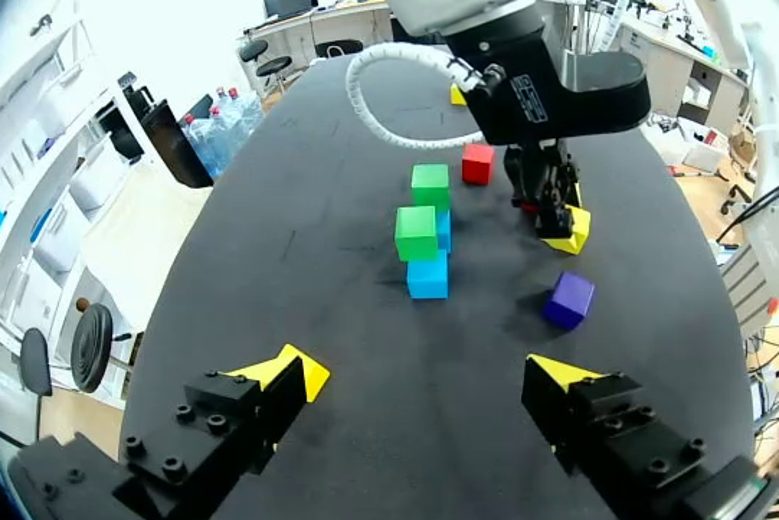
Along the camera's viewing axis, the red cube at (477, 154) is 31 cm out.
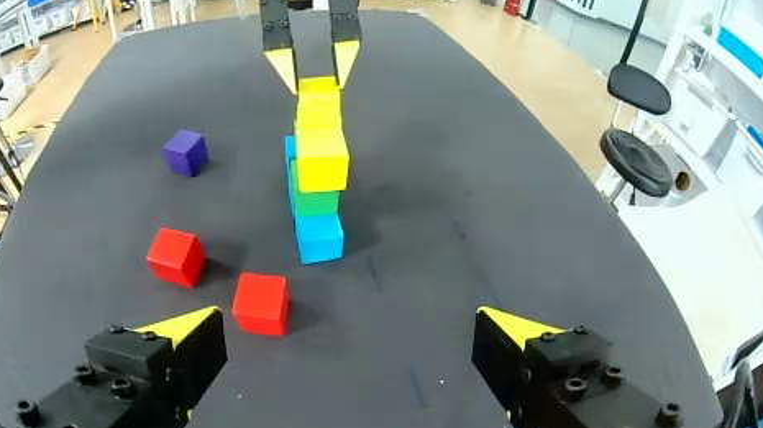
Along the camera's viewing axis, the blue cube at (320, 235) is 24 cm out.
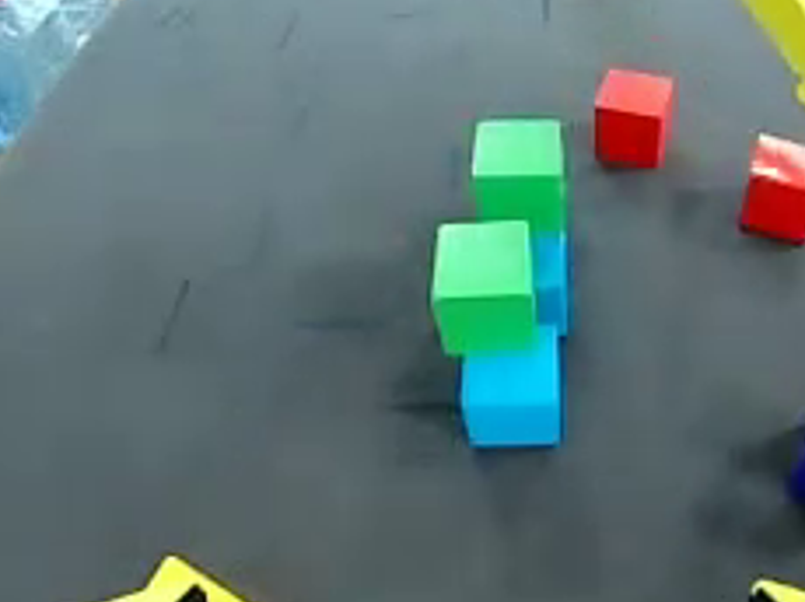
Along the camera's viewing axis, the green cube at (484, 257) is 22 cm out.
